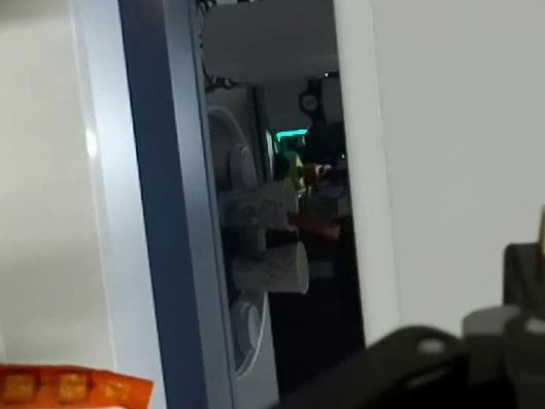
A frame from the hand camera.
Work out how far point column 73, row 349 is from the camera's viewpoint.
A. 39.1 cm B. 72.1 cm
B
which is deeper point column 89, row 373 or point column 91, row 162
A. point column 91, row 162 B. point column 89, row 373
A
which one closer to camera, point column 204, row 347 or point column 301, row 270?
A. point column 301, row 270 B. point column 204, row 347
B
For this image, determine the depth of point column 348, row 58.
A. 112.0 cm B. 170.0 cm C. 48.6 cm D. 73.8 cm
D
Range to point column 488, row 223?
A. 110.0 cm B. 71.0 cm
B
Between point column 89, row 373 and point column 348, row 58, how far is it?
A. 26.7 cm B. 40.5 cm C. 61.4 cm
B
